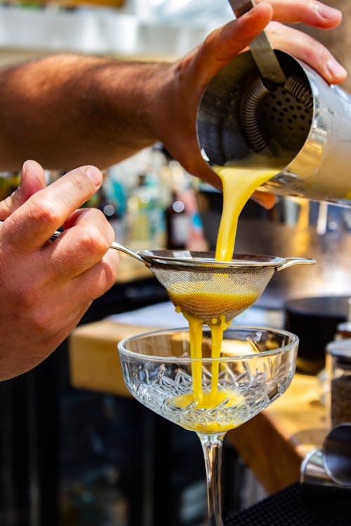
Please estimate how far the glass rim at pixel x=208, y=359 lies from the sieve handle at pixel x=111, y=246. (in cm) Around 8.2 cm.
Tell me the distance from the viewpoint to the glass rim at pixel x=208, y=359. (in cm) Around 55.8 cm.
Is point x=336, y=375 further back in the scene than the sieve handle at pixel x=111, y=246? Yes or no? Yes.
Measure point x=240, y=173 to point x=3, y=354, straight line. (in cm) Around 19.7 cm.
